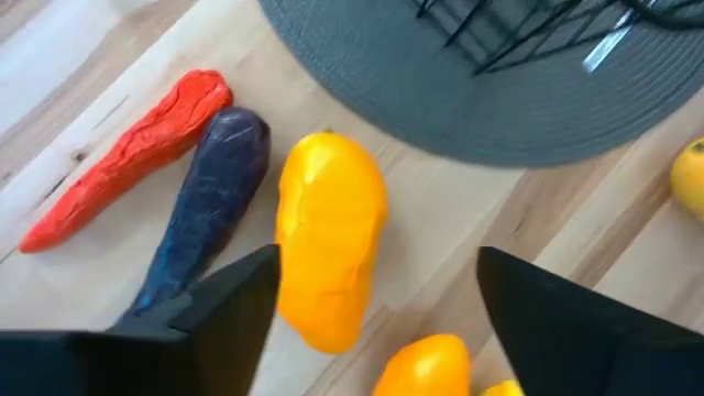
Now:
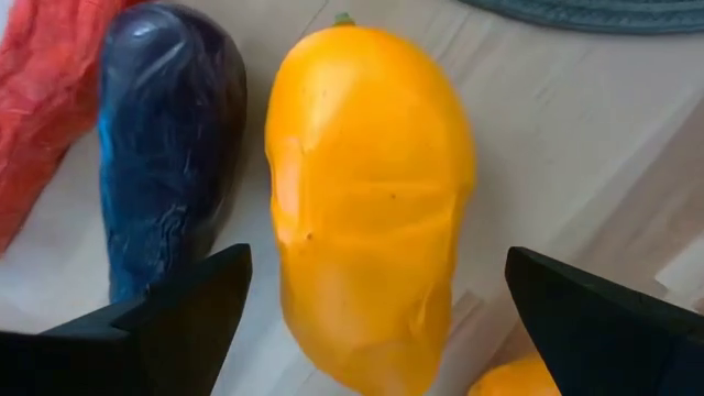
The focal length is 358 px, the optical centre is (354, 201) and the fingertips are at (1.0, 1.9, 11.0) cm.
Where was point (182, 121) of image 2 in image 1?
[240, 163]
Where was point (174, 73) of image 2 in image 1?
[245, 139]
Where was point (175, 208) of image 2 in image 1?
[221, 210]
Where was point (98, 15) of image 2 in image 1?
[207, 108]
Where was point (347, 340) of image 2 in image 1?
[309, 288]
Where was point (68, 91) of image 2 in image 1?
[172, 141]
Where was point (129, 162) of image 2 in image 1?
[204, 180]
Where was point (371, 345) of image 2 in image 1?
[326, 295]
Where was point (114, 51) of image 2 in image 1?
[217, 124]
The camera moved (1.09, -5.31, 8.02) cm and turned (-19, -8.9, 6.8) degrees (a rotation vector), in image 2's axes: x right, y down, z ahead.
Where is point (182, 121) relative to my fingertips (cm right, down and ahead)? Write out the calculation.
Match in image 1: (240, 163)
Lens distortion: small
With the camera's turn undone = (240, 163) rotated by (19, 8.9, -6.8) degrees = (281, 50)
Disparity in x = 281 − 182 = 99 px
Pixels from centre = 281 − 354 = -73 px
Depth = (focal length × move right − pixels from centre × move ahead) ÷ disparity = (358 × 1.09 − (-73) × 8.02) ÷ 99 = (390.22 − (-585.46)) ÷ 99 = 975.68 ÷ 99 = 9.9 cm
Right of the camera = (x − centre x) × depth ÷ focal length = (182 − 354) × 9.9 ÷ 358 = -4.8 cm
Down from the camera = (y − centre y) × depth ÷ focal length = (121 − 201) × 9.9 ÷ 358 = -2.2 cm
Offset = (right, down, depth) − fingertips = (-4.8, -2.2, 9.9) − (1.0, 1.9, 11.0) = (-5.8, -4.1, -1.1) cm
Between the fingers? no
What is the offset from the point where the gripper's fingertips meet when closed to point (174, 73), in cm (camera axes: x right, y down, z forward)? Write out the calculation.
Match in image 1: (245, 139)
Lens distortion: small
With the camera's turn undone = (245, 139) rotated by (19, 8.9, -6.8) degrees = (281, 21)
Disparity in x = 281 − 174 = 107 px
Pixels from centre = 281 − 354 = -73 px
Depth = (focal length × move right − pixels from centre × move ahead) ÷ disparity = (358 × 1.09 − (-73) × 8.02) ÷ 107 = (390.22 − (-585.46)) ÷ 107 = 975.68 ÷ 107 = 9.1 cm
Right of the camera = (x − centre x) × depth ÷ focal length = (174 − 354) × 9.1 ÷ 358 = -4.6 cm
Down from the camera = (y − centre y) × depth ÷ focal length = (73 − 201) × 9.1 ÷ 358 = -3.3 cm
Offset = (right, down, depth) − fingertips = (-4.6, -3.3, 9.1) − (1.0, 1.9, 11.0) = (-5.6, -5.2, -1.9) cm
Between the fingers? no
